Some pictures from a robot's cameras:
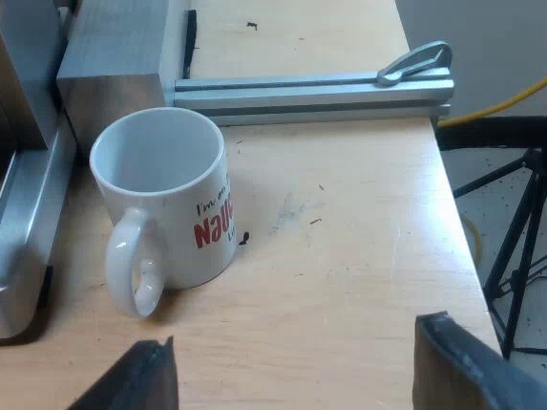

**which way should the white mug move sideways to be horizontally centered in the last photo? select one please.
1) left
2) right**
2

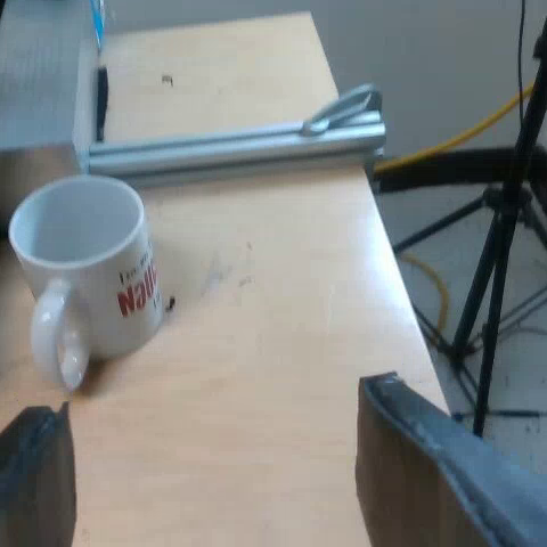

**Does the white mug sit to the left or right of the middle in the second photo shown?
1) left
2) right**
1

